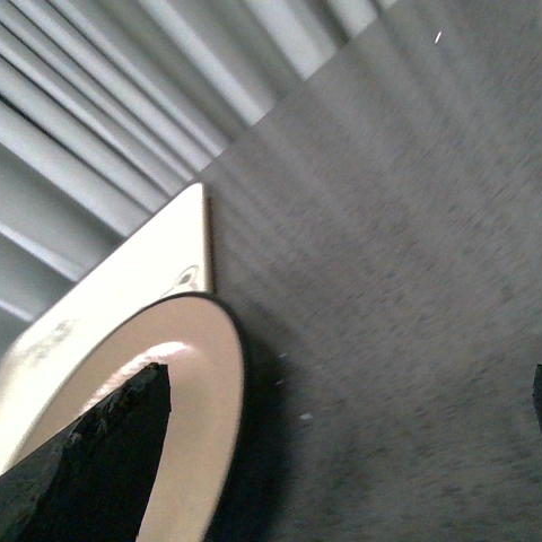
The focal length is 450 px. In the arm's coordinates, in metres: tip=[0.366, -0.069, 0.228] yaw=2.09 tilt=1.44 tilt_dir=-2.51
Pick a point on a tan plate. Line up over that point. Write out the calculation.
Tan plate: at (184, 332)
Spot straight below the gripper: (510, 516)
Error right in the image ≈ -0.142 m
Error up in the image ≈ 0.128 m
Image right, in the arm's axes = (cos(yaw), sin(yaw)) = (cos(2.09), sin(2.09)) = (-0.496, 0.868)
Image up, in the arm's axes = (-sin(yaw), cos(yaw)) = (-0.868, -0.496)
Move = error right × image right + error up × image up = -0.142 × (-0.496, 0.868) + 0.128 × (-0.868, -0.496) = (-0.041, -0.187) m
Target = tip + move = (0.366, -0.069) + (-0.041, -0.187) = (0.325, -0.256) m
Length of the move = √((-0.041)² + (-0.187)²) = 0.191 m
Lined up to begin with (within 0.02 m)? 0.191 ≥ 0.02, so no
